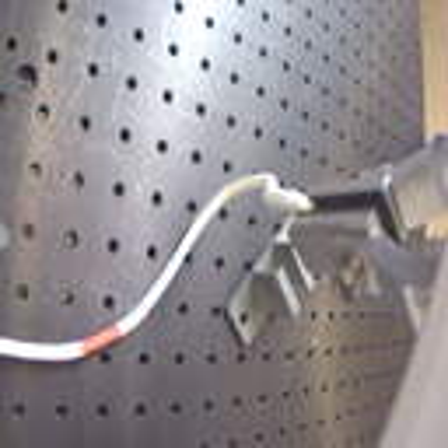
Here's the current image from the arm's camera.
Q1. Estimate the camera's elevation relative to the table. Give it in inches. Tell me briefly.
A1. The lens's height over the table is 8.0 inches.

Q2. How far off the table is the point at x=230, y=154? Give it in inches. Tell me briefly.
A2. Relative to the table, the height of the point at x=230, y=154 is 0.0 inches.

